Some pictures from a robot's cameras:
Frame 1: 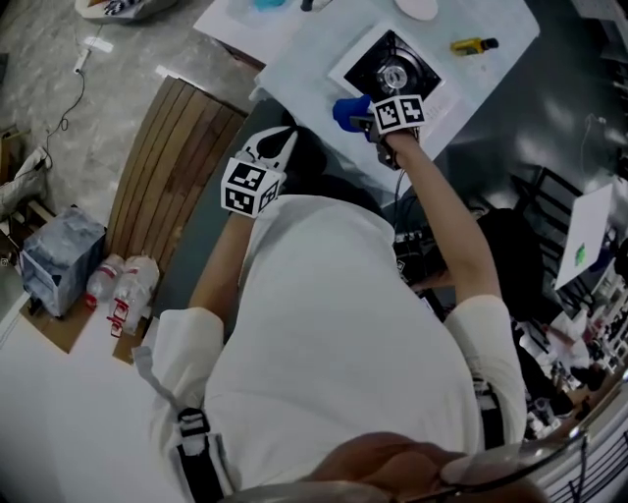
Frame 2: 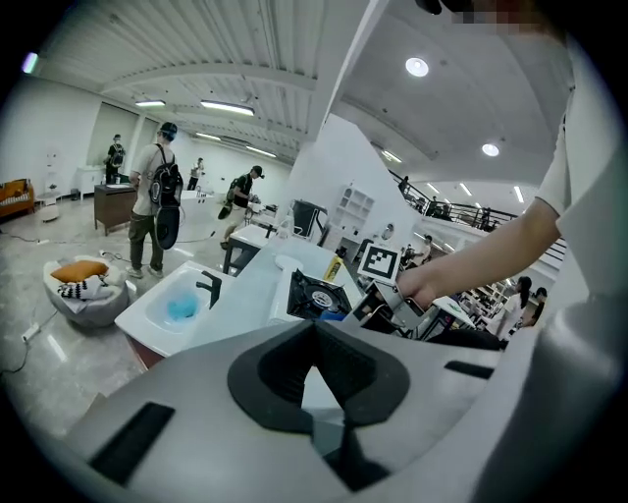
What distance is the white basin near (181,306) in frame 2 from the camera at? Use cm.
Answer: about 58.0 cm
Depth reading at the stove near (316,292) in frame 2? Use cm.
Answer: about 45.9 cm
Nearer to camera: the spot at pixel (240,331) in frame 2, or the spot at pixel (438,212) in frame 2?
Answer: the spot at pixel (240,331) in frame 2
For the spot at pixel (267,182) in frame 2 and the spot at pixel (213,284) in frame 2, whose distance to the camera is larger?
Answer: the spot at pixel (267,182) in frame 2
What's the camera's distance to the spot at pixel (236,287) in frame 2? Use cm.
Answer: about 45.0 cm
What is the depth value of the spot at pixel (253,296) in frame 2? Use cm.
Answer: about 44.7 cm
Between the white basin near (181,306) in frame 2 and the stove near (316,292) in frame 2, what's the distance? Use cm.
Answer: about 70.6 cm
